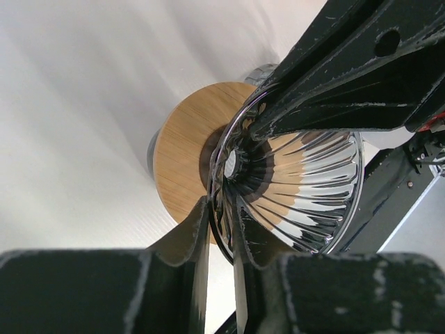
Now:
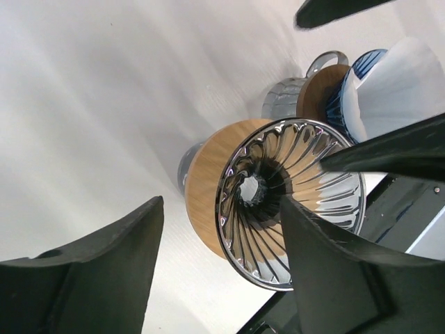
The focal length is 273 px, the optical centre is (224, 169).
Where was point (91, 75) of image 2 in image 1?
[48, 48]
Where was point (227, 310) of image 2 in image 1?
hidden
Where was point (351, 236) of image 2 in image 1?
on the gripper
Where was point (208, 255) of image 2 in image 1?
hidden
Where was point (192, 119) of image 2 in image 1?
[165, 103]
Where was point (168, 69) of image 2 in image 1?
[138, 47]
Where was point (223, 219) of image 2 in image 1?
moved
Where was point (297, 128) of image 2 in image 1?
moved
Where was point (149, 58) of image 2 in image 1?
[117, 34]
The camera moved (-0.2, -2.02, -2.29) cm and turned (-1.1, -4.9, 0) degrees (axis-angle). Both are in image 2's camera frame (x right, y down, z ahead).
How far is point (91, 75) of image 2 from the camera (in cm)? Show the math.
In image 1: (48, 48)
Lens distortion: small
Without the rotation = (48, 48) rotated by (1.1, 4.9, 0) degrees = (78, 48)
Parallax in y = 48 - 75 = -27 px
Pixels from centre = 48 - 169 = -121 px
Depth = (focal length * move down - pixels from centre * move ahead) / parallax = (273 * (-2.02) - (-121) * (-2.29)) / (-27) = (-551.46 - 277.09) / (-27) = -828.55 / (-27) = 30.7 cm
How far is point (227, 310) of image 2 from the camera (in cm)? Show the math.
In image 1: hidden, so can't triangulate
Depth by eye ~ 37.2 cm
